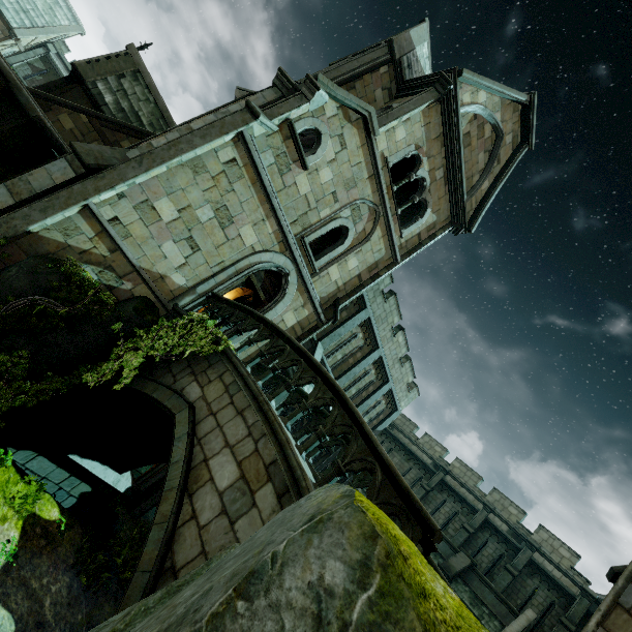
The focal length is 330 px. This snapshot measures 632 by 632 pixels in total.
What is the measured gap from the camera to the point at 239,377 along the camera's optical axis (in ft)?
21.7

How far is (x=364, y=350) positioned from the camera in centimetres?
1995

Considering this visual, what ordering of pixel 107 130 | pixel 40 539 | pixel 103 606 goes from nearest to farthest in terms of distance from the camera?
pixel 40 539 → pixel 103 606 → pixel 107 130

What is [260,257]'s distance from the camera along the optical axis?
11224mm

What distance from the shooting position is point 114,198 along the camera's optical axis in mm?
8562

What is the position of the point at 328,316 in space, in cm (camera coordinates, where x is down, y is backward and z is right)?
(1, -1382, 52)

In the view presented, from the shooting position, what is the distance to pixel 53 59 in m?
34.0

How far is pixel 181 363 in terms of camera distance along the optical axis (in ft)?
25.6

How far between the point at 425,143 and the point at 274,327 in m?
10.7

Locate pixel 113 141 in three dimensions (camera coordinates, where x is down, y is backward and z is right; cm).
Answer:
(-850, -1622, -987)

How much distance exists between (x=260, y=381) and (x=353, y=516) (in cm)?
549

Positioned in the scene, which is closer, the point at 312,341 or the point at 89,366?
the point at 89,366

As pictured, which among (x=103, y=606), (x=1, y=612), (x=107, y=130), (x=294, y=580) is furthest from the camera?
(x=107, y=130)

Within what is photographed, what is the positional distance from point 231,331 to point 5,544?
755 centimetres

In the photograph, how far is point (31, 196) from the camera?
8922 millimetres

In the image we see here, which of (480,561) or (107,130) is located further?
(480,561)

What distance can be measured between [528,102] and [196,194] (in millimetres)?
15196

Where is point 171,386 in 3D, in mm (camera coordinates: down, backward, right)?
(1505, -7031, -3092)

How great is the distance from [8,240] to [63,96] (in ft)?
39.7

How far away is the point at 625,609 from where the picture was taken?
461cm

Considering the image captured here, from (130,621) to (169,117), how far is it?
72.3ft

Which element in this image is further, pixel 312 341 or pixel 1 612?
pixel 312 341

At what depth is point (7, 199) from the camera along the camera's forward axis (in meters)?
8.84
